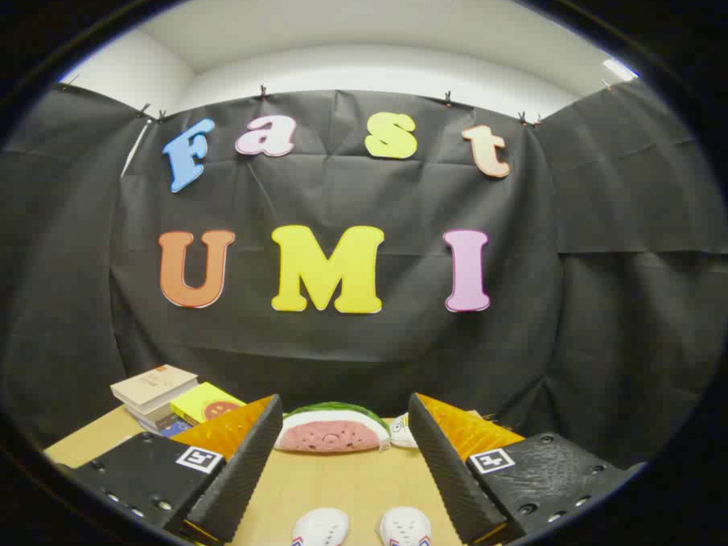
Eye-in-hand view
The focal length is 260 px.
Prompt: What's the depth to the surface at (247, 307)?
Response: About 79.7 centimetres.

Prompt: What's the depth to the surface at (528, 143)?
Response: About 87.4 centimetres.

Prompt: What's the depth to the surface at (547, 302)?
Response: About 82.1 centimetres.

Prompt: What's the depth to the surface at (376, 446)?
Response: About 51.8 centimetres.

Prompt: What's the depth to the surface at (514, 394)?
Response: About 80.1 centimetres.

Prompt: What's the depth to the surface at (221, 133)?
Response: About 84.0 centimetres.

